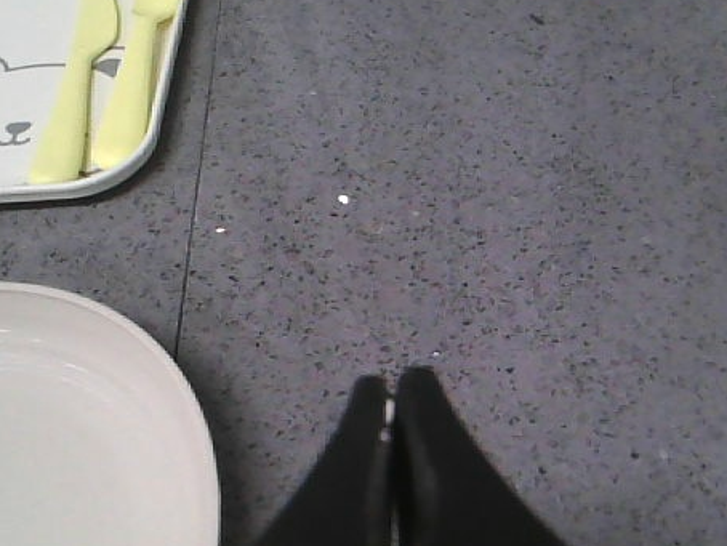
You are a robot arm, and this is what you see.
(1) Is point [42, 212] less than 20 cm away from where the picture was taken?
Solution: nope
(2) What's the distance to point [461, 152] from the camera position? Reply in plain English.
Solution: The camera is 35.0 cm from point [461, 152].
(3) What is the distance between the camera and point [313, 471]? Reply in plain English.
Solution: I'd estimate 8.9 cm.
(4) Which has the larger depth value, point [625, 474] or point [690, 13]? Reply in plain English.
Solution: Point [690, 13] is further.
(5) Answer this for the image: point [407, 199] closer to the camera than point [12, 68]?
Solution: yep
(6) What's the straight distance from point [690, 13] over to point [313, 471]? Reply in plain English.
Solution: About 38.9 cm apart.
